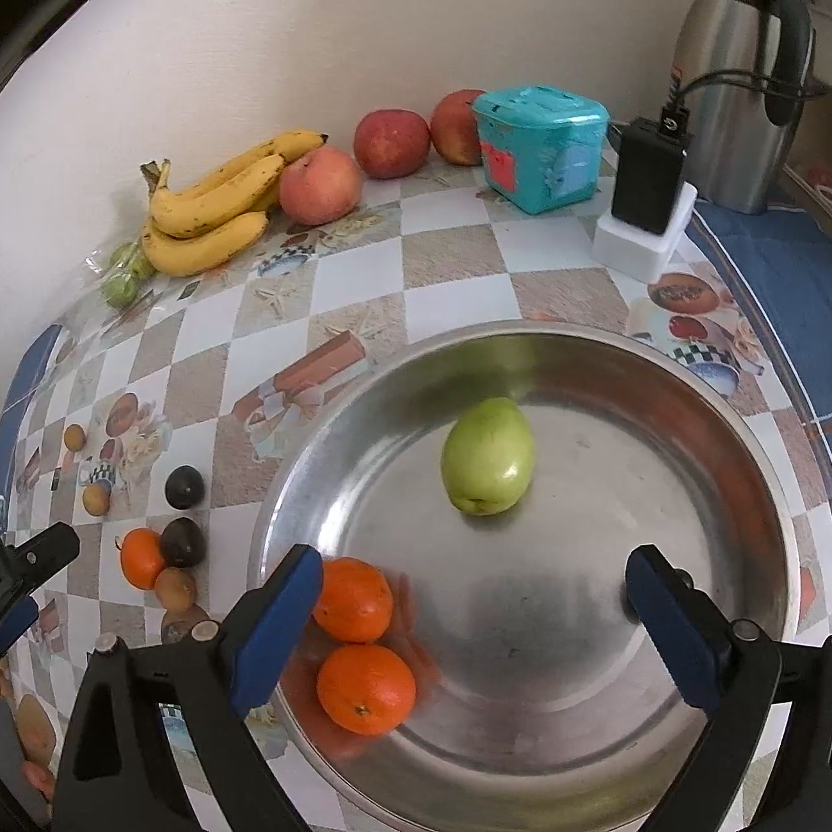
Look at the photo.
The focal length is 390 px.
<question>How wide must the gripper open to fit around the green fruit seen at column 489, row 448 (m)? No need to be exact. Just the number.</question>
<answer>0.04</answer>
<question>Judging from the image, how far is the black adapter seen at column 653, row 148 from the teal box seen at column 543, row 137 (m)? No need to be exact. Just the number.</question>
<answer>0.08</answer>
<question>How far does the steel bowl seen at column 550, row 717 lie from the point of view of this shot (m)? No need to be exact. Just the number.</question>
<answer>0.13</answer>
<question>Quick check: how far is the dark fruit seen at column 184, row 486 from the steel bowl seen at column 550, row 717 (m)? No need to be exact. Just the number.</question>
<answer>0.22</answer>
